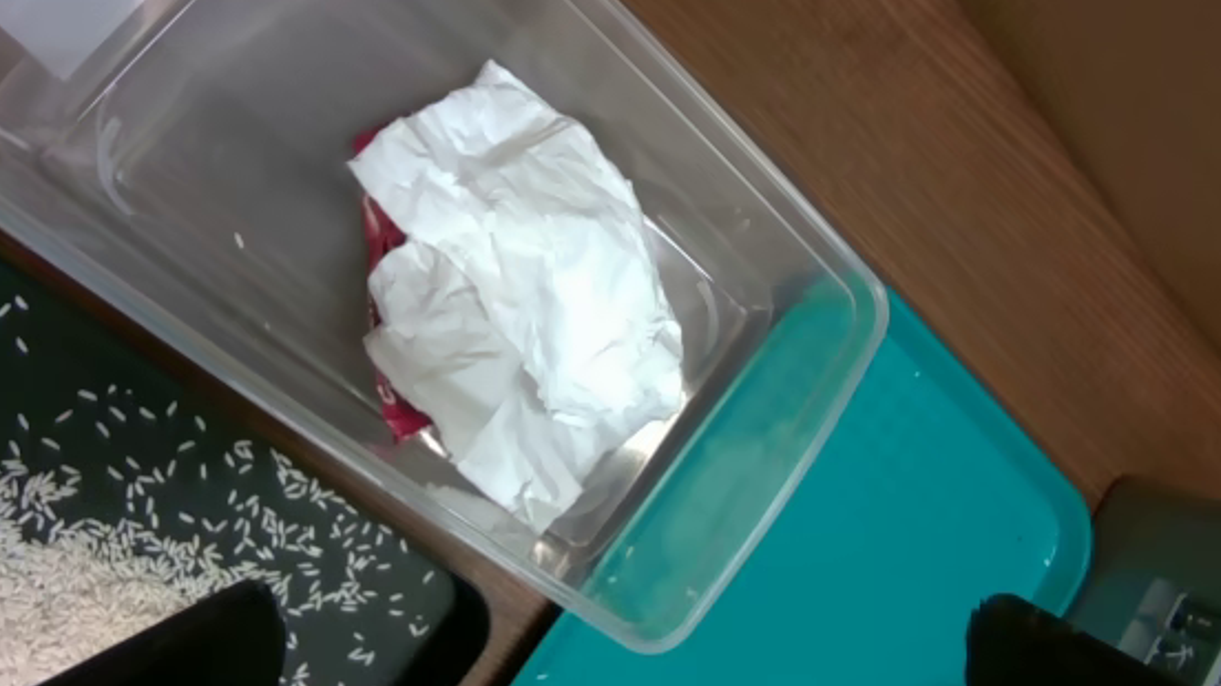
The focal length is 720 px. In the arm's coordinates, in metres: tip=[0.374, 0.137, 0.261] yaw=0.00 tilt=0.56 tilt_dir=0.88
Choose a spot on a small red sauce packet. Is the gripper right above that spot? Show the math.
Small red sauce packet: pixel (377, 213)
Where the gripper would land: (431, 428)
Gap right in the picture ≈ -0.021 m
Gap up in the picture ≈ 0.088 m
Picture right, in the arm's axes = (cos(yaw), sin(yaw)) = (cos(0.00), sin(0.00)) = (1.000, 0.000)
Picture up, in the arm's axes = (-sin(yaw), cos(yaw)) = (0.000, 1.000)
Move = gap right · picture right + gap up · picture up = -0.021 · (1.000, 0.000) + 0.088 · (0.000, 1.000) = (-0.021, 0.088) m
New position = tip + move = (0.374, 0.137) + (-0.021, 0.088) = (0.353, 0.225) m
Length of the move = √((-0.021)² + 0.088²) = 0.090 m
Lined up (within 0.02 m)? 0.090 ≥ 0.02, so no
